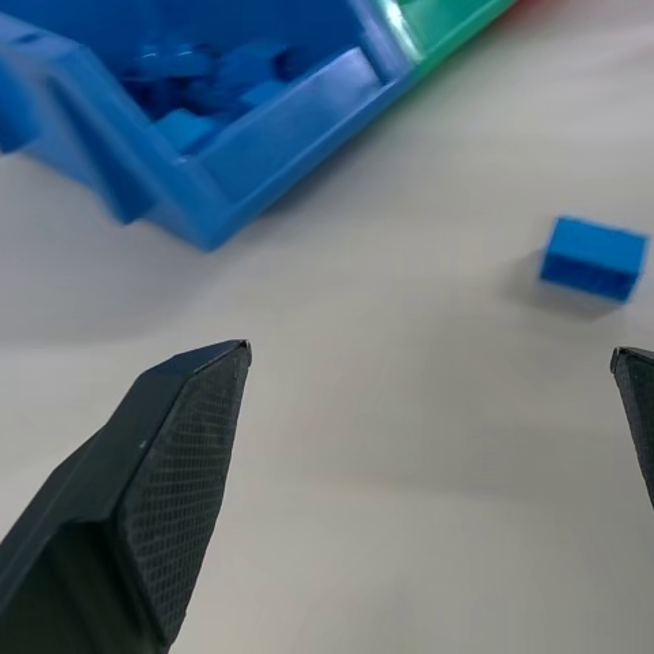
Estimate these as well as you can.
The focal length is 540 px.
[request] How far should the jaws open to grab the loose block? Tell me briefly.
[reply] roughly 3.1 cm
